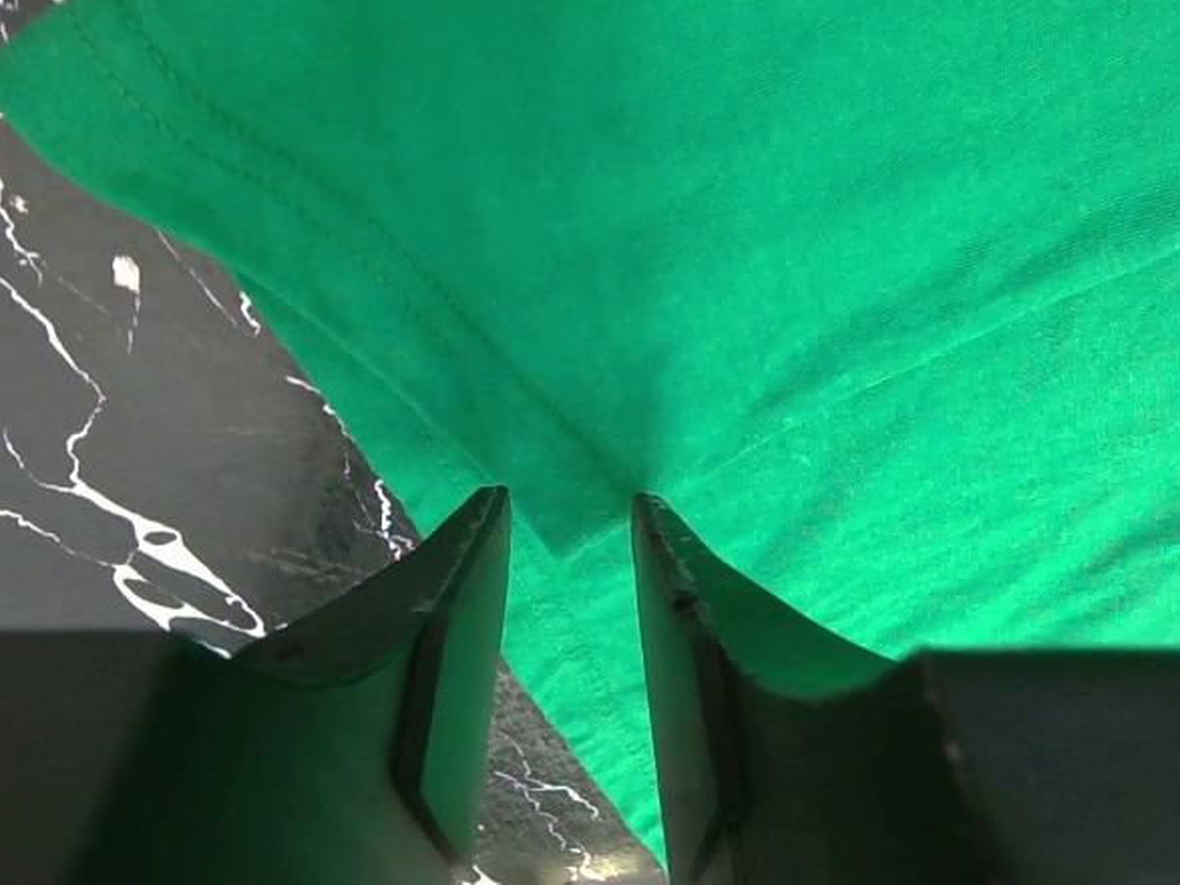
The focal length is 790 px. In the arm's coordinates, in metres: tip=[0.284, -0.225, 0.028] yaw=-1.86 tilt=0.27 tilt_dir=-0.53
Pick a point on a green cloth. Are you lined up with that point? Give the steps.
Green cloth: at (799, 230)
Going straight down, the gripper lands at: (566, 469)
Gap right in the image ≈ 0.039 m
Gap up in the image ≈ 0.050 m
Image right, in the arm's axes = (cos(yaw), sin(yaw)) = (cos(-1.86), sin(-1.86)) = (-0.285, -0.958)
Image up, in the arm's axes = (-sin(yaw), cos(yaw)) = (0.958, -0.285)
Move = gap right × image right + gap up × image up = 0.039 × (-0.285, -0.958) + 0.050 × (0.958, -0.285) = (0.037, -0.052) m
Target = tip + move = (0.284, -0.225) + (0.037, -0.052) = (0.321, -0.277) m
Length of the move = √(0.037² + (-0.052)²) = 0.064 m
Lined up (within 0.02 m)? 0.064 ≥ 0.02, so no
